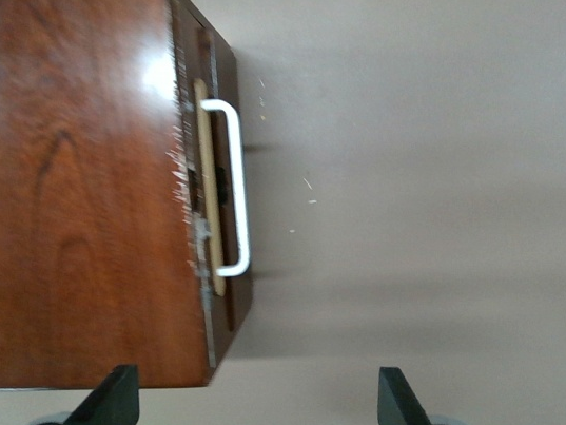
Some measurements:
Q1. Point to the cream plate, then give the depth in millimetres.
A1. Cream plate not found.

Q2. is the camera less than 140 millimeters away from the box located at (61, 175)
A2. No.

